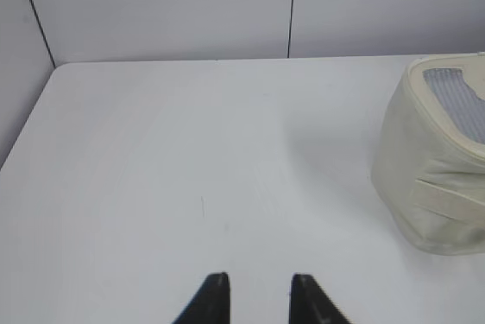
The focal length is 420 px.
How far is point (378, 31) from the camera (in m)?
0.731
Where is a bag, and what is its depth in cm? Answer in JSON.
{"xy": [456, 160], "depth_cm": 35.9}
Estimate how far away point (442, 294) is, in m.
0.407
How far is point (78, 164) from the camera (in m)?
0.535
